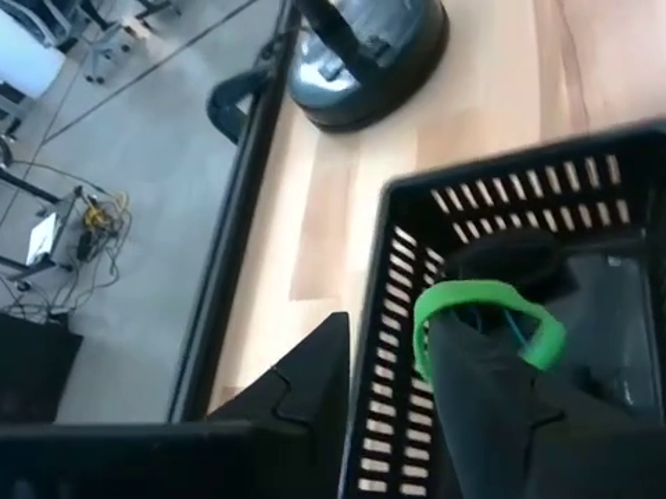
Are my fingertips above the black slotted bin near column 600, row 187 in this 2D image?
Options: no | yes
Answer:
no
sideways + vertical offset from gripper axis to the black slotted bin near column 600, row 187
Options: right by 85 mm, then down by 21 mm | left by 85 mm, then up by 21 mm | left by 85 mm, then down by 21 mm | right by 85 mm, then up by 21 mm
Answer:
right by 85 mm, then up by 21 mm
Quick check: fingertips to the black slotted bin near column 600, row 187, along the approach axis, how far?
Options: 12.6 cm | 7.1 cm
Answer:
7.1 cm
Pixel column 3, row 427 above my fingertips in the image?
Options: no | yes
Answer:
no
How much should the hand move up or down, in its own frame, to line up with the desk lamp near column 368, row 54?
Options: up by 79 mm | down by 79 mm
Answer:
up by 79 mm
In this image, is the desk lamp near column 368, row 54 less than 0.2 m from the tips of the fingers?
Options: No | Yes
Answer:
No
